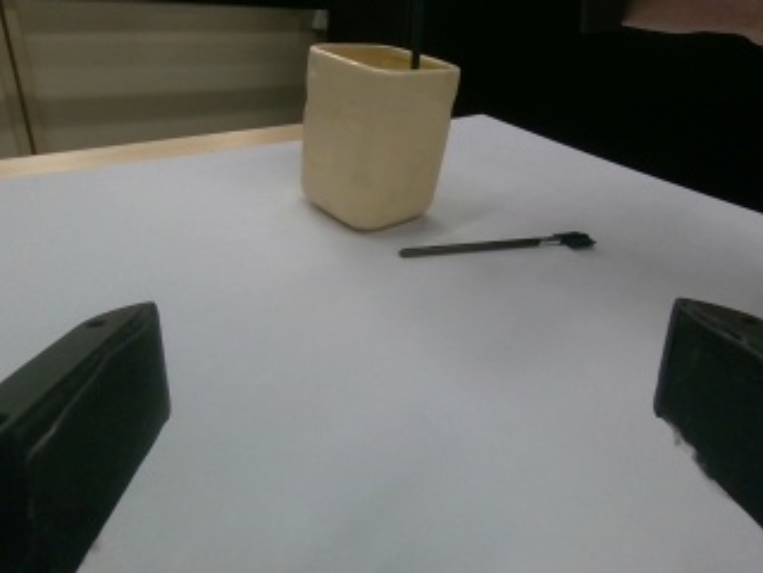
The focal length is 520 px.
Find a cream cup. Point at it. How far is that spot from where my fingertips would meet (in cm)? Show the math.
Where the fingertips would meet: pixel (404, 321), depth ≈ 11.4 cm
Cream cup: pixel (375, 134), depth ≈ 32.4 cm
Ahead = object depth - fingertip depth = 32.4 - 11.4 = 21.0 cm
Right of the fingertips ≈ 0.0 cm
Down from the fingertips ≈ -10.3 cm
Straight-line distance = √(ahead² + right² + down²) = √(21.0² + 0.0² + (-10.3)²) = 23.4 cm
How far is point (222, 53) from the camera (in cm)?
153.4
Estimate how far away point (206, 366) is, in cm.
23.8
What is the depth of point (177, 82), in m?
1.490
